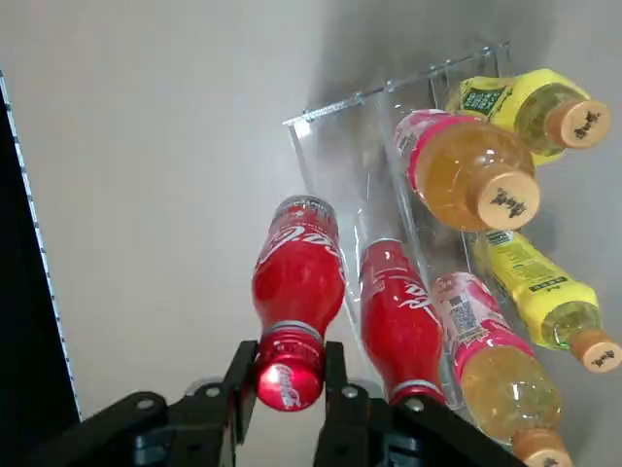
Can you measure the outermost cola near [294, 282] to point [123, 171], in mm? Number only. 416
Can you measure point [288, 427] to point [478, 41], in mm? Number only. 628
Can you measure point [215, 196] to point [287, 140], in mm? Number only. 122
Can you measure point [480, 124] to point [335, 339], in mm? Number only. 405
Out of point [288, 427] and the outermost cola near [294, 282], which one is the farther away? point [288, 427]
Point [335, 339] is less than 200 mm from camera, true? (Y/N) N.
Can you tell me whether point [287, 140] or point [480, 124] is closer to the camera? point [480, 124]
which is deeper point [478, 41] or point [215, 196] point [215, 196]
